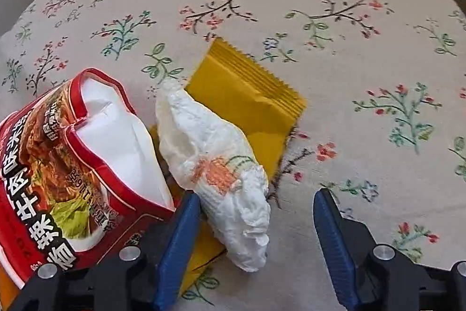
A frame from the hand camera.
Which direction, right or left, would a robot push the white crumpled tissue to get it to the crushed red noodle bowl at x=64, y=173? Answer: left
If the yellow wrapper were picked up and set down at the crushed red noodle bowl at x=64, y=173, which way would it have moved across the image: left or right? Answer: left
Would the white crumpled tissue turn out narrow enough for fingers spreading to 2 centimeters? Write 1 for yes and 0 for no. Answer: 0
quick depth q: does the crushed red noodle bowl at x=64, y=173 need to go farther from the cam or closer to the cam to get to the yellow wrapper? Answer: farther
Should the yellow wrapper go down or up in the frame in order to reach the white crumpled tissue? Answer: down
